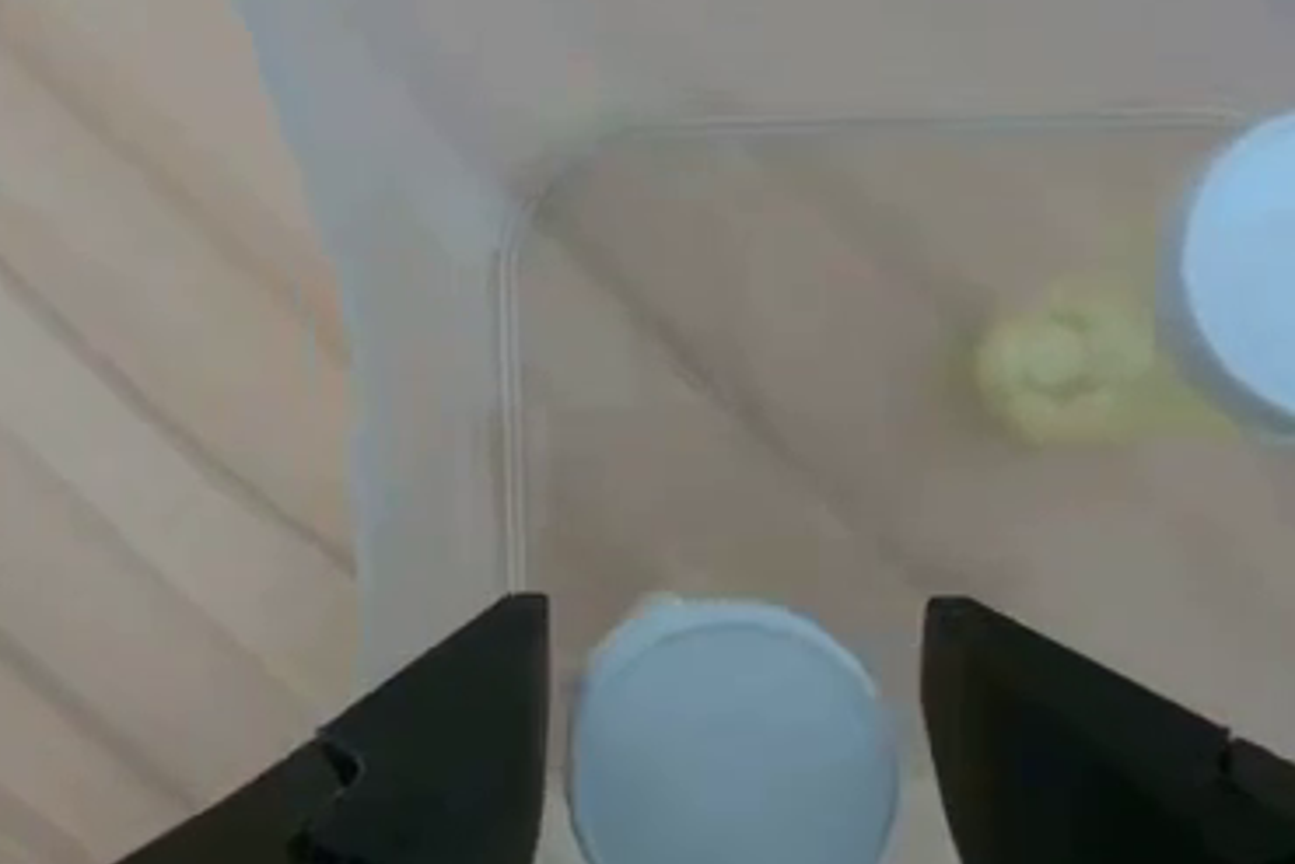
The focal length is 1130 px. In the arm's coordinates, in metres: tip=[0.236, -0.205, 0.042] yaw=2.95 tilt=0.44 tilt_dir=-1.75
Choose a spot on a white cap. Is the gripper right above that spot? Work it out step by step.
White cap: at (733, 771)
Spot straight below the gripper: (752, 633)
Error right in the picture ≈ -0.003 m
Error up in the picture ≈ -0.010 m
Picture right, in the arm's axes = (cos(yaw), sin(yaw)) = (cos(2.95), sin(2.95)) = (-0.982, 0.190)
Picture up, in the arm's axes = (-sin(yaw), cos(yaw)) = (-0.190, -0.982)
Move = error right · picture right + error up · picture up = -0.003 · (-0.982, 0.190) + (-0.010) · (-0.190, -0.982) = (0.005, 0.009) m
Goal = tip + move = (0.236, -0.205) + (0.005, 0.009) = (0.241, -0.196) m
Distance to move = √(0.005² + 0.009²) = 0.010 m
Lined up (within 0.02 m)? 0.010 < 0.02, so yes
